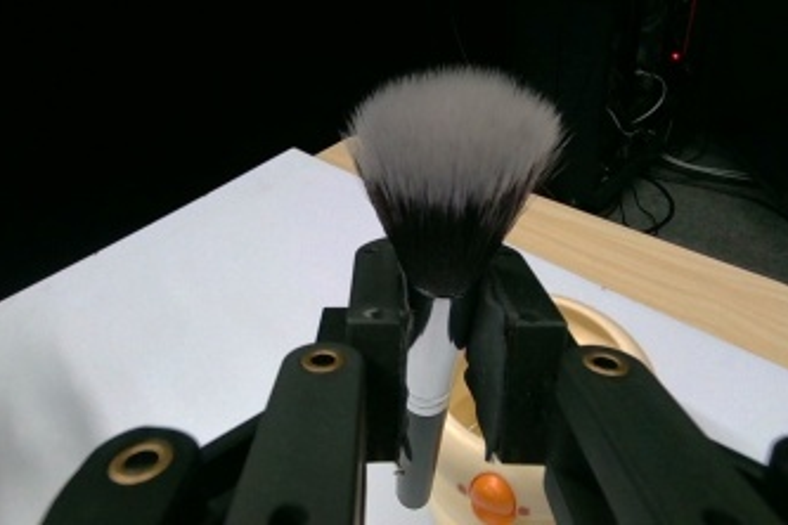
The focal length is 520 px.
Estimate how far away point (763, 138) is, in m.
1.244
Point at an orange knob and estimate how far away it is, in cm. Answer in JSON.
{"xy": [493, 495], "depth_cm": 18.0}
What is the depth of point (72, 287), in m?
0.475
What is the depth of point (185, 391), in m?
0.357
